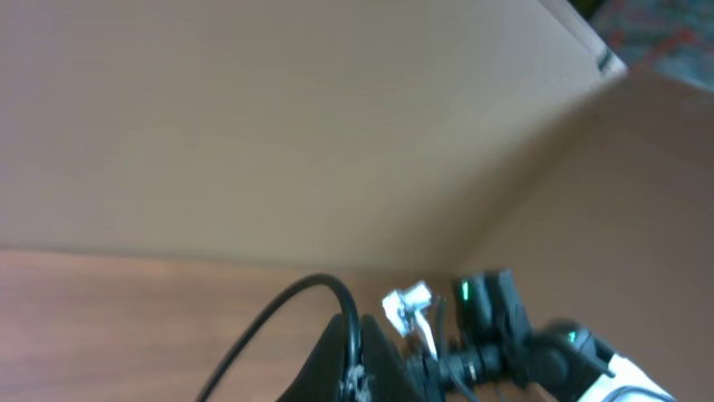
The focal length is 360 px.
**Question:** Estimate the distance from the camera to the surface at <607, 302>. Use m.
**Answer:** It's about 0.853 m away.

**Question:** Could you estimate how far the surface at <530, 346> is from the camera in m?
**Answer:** Its depth is about 0.353 m.

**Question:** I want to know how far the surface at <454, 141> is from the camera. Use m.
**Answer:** 0.823 m, roughly.

